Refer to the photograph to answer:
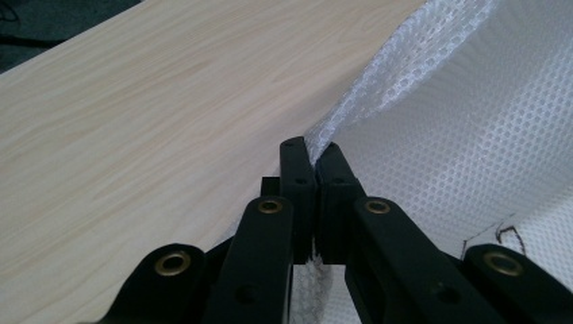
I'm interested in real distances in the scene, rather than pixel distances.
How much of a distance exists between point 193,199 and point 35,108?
7.21 inches

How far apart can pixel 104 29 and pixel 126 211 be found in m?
0.199

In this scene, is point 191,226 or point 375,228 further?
point 191,226

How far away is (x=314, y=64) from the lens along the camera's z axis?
0.266m

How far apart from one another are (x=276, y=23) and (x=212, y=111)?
110 millimetres

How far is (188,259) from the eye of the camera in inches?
2.45

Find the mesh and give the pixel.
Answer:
(475, 135)

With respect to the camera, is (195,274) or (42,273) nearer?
(195,274)

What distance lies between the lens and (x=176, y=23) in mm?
295

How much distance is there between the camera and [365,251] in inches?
2.68

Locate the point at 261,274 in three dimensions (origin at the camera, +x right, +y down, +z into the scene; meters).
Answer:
(-0.005, 0.021, 0.055)

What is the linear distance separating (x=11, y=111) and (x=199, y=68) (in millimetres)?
179

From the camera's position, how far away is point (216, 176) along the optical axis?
0.768 ft

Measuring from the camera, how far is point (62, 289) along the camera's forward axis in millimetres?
212

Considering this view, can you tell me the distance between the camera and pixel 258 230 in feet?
0.221

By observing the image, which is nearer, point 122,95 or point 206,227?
point 206,227

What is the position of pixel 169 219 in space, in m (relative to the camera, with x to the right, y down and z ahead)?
(-0.090, 0.044, 0.225)

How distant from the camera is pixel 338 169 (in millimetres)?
92
